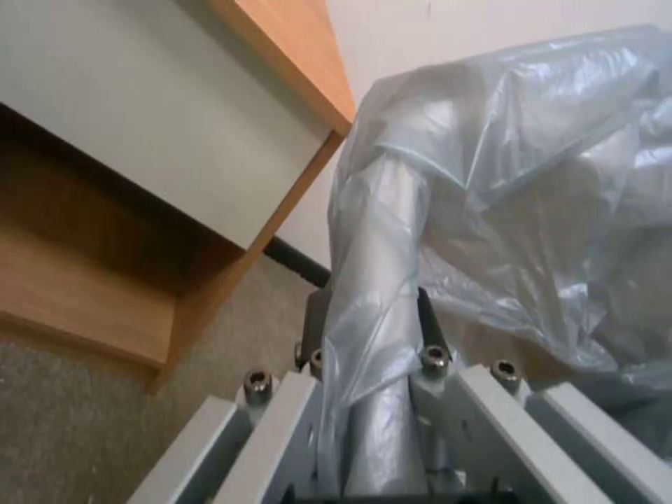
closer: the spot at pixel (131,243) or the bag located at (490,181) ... bag located at (490,181)
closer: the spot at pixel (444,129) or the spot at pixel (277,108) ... spot at pixel (444,129)
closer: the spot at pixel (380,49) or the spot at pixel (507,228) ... spot at pixel (507,228)
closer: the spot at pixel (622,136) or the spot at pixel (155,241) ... spot at pixel (622,136)
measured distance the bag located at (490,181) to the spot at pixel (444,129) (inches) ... 1.0
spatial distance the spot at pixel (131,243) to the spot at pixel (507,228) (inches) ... 21.4
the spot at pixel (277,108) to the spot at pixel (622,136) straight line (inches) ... 9.4
